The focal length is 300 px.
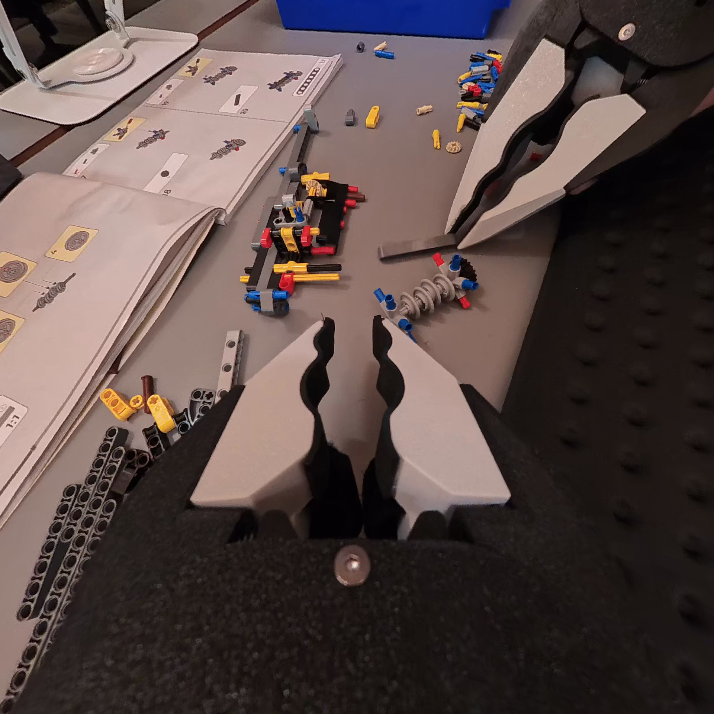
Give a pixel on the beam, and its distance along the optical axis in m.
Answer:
(415, 247), 0.208 m

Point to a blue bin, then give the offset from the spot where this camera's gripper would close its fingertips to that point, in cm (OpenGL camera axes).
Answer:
[390,17], offset (3.9, 38.7, -20.2)

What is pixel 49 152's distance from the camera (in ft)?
1.02

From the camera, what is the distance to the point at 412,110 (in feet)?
0.96

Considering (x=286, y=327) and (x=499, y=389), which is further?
(x=286, y=327)

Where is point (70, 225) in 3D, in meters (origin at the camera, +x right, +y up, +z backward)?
(-0.233, 0.107, -0.244)

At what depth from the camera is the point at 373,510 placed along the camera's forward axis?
0.14 m

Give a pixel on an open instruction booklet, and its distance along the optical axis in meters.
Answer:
[116, 216], 0.236 meters

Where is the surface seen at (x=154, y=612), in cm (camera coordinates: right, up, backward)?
(-3.0, -3.8, -4.4)

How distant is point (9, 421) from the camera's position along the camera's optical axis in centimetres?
17.7

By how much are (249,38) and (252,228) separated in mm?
365

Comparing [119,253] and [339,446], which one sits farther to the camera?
[119,253]

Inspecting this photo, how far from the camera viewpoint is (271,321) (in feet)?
0.65

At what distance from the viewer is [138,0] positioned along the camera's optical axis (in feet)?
7.13

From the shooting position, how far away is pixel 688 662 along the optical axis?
100 millimetres

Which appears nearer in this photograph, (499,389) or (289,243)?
(499,389)

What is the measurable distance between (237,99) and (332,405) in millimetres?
361

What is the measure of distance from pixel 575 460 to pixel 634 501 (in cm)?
2.4

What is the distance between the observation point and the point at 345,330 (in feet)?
0.63

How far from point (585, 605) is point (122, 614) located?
0.242 feet

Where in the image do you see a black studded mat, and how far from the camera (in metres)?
(626,386), 0.141 metres
